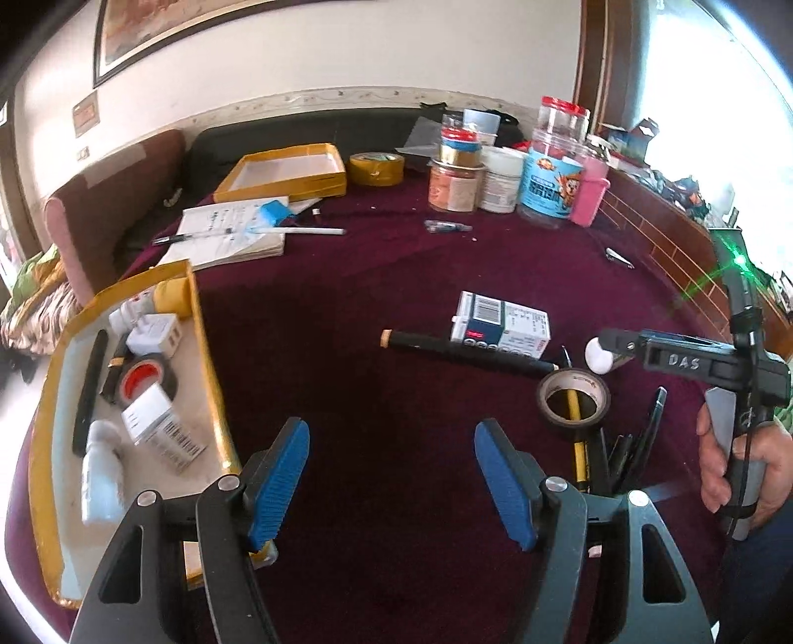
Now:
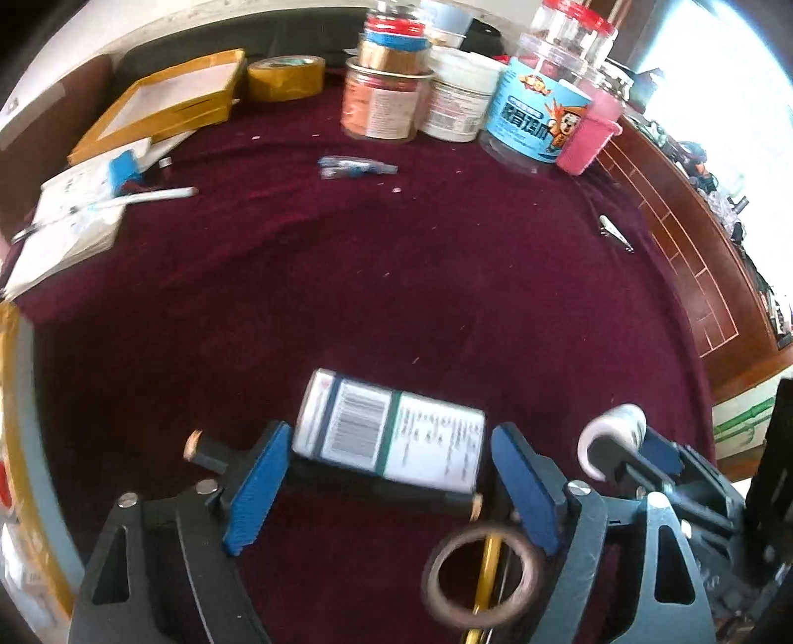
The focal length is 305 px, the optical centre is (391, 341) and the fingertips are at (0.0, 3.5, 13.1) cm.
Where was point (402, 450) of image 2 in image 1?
[511, 319]
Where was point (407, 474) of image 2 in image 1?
[514, 330]
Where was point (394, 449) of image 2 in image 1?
[507, 319]
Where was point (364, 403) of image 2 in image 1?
[489, 302]
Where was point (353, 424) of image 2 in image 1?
[486, 308]
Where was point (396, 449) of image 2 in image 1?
[508, 319]
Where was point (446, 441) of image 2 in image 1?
[530, 319]
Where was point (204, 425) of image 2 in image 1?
[389, 333]
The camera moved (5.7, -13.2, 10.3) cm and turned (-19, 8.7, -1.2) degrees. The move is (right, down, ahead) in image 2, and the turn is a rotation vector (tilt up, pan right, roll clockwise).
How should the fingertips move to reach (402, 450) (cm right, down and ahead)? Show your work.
Match in image 1: (511, 319)
Lens distortion: small
With the camera's turn undone = (511, 319) rotated by (19, -8.7, 1.2) degrees = (469, 217)
Shift in y = 217 - 450 = -233 px
Pixels from centre = 217 - 341 = -124 px
Depth = (focal length * move down - pixels from centre * move ahead) / shift = (305 * (-13.2) - (-124) * 10.3) / (-233) = (-4026 - (-1277.2)) / (-233) = -2748.8 / (-233) = 11.8 cm
Right of the camera ≈ 0.4 cm
Down from the camera ≈ 4.4 cm
From the fingertips = (right, down, depth) - fingertips = (0.4, 4.4, 11.8) - (0.0, 3.5, 13.1) = (0.4, 0.9, -1.3) cm
Between the fingers? yes
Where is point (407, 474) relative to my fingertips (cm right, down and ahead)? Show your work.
Match in image 1: (514, 330)
Lens distortion: small
With the camera's turn undone = (514, 330) rotated by (19, -8.7, 1.2) degrees = (470, 229)
Shift in y = 229 - 474 = -245 px
Pixels from centre = 229 - 341 = -112 px
Depth = (focal length * move down - pixels from centre * move ahead) / shift = (305 * (-13.2) - (-112) * 10.3) / (-245) = (-4026 - (-1153.6)) / (-245) = -2872.4 / (-245) = 11.7 cm
Right of the camera ≈ 0.6 cm
Down from the camera ≈ 5.5 cm
From the fingertips = (right, down, depth) - fingertips = (0.6, 5.5, 11.7) - (0.0, 3.5, 13.1) = (0.6, 2.0, -1.4) cm
Between the fingers? maybe
